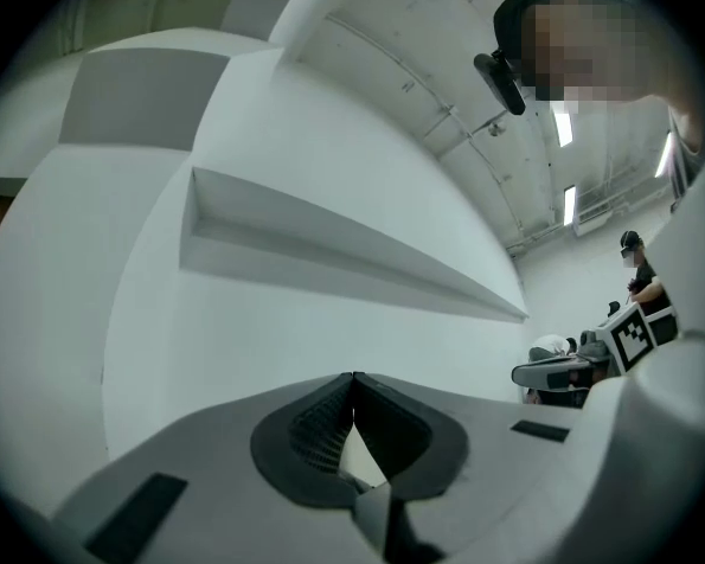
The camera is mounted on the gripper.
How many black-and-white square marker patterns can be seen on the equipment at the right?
One
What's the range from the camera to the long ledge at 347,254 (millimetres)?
575
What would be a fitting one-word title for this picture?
Gripper
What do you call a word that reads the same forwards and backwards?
A palindrome
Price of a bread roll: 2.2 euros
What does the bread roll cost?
2.2 euros
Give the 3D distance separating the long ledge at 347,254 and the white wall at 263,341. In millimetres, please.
360
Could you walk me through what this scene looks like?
A black-jawed gripper points toward a large white wall with a long recess in it, all seen through a wide, curved lens. People are off to the right, including one close to the camera with a blurred face and dark headgear. Bright lights and pipes run along the ceiling above.
